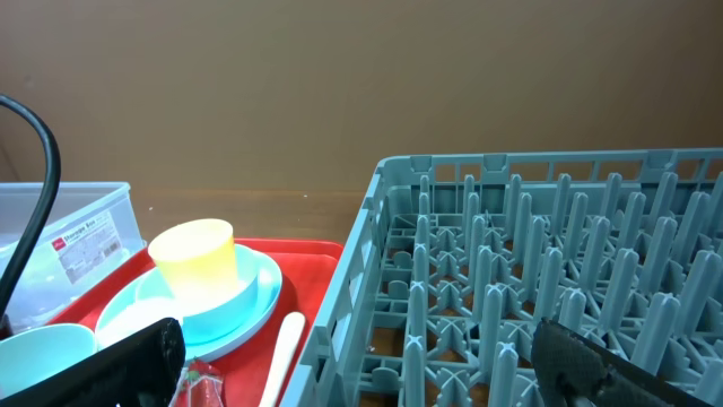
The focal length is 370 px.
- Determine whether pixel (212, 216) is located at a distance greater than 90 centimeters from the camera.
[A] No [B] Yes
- [A] No
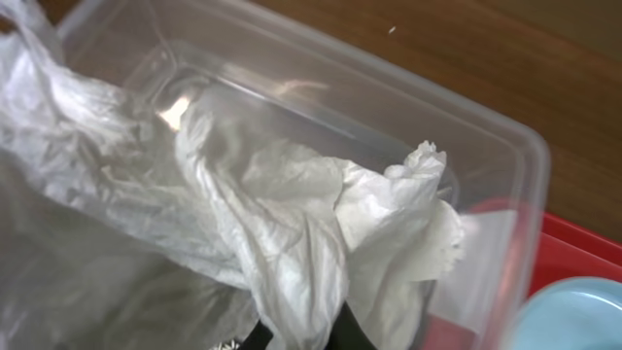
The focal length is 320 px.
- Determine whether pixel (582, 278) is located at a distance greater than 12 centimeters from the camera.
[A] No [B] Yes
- [B] Yes
